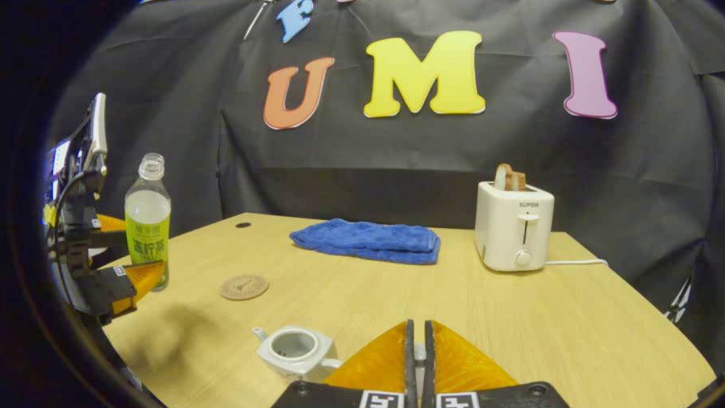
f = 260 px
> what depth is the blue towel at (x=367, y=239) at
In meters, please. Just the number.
0.581
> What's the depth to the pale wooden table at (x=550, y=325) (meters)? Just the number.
0.229
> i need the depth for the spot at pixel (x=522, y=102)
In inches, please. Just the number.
19.8
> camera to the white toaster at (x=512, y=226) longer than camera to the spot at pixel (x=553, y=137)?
no
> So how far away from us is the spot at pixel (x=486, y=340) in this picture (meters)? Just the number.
0.239
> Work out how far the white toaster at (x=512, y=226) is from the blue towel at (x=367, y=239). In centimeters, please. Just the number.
32.0
